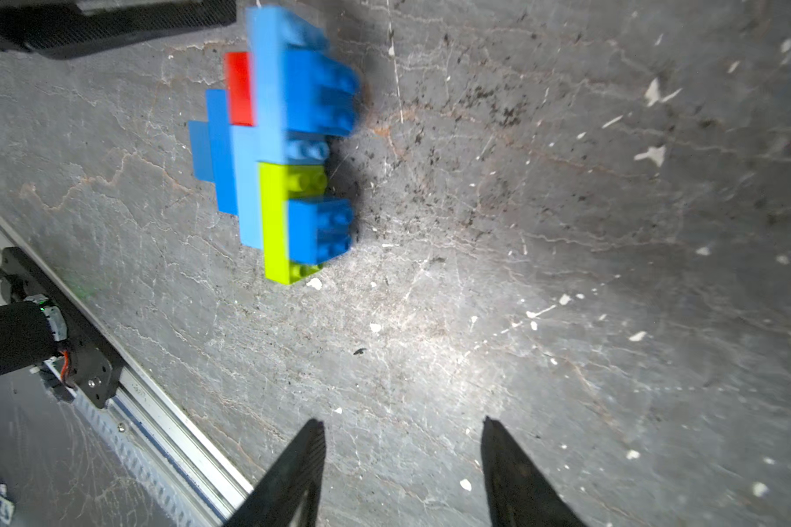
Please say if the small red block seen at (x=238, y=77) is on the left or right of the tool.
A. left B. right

A

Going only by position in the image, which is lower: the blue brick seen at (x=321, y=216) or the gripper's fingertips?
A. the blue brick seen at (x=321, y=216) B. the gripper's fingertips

B

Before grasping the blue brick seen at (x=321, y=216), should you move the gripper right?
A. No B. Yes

A

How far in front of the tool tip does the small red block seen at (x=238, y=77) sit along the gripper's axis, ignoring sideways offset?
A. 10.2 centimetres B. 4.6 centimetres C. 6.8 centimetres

A

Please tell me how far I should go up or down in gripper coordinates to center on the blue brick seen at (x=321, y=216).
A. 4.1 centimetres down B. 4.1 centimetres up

B

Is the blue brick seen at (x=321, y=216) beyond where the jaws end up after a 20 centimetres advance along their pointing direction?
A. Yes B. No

B

